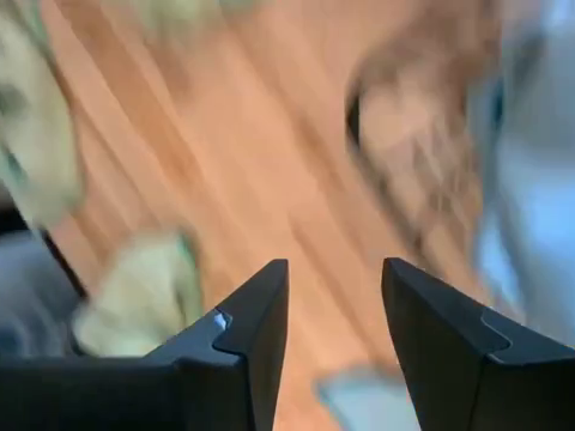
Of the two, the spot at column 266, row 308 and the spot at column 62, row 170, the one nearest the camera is the spot at column 266, row 308.
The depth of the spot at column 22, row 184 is 45.1 cm.
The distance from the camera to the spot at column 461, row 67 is 22.1 cm.
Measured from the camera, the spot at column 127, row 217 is 41.5 cm away.
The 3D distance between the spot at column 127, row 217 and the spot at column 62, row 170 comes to 8.3 cm.
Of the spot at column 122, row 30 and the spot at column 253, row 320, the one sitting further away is the spot at column 122, row 30.
